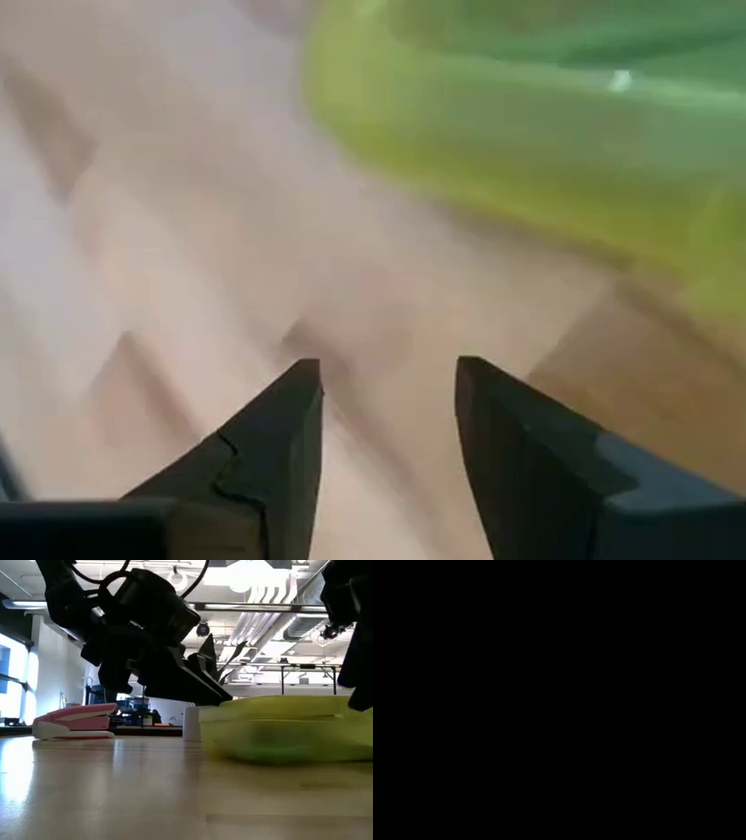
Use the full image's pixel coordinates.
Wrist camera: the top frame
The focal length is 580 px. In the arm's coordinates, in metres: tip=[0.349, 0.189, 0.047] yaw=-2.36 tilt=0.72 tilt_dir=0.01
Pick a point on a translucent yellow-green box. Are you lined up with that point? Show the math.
Translucent yellow-green box: at (615, 123)
Spot straight below the gripper: (488, 372)
Error right in the image ≈ 0.034 m
Error up in the image ≈ 0.061 m
Image right, in the arm's axes = (cos(yaw), sin(yaw)) = (cos(-2.36), sin(-2.36)) = (-0.710, -0.704)
Image up, in the arm's axes = (-sin(yaw), cos(yaw)) = (0.704, -0.710)
Move = error right · image right + error up · image up = 0.034 · (-0.710, -0.704) + 0.061 · (0.704, -0.710) = (0.019, -0.067) m
New position = tip + move = (0.349, 0.189) + (0.019, -0.067) = (0.368, 0.122) m
Length of the move = √(0.019² + (-0.067)²) = 0.070 m
Lined up (within 0.02 m)? 0.070 ≥ 0.02, so no
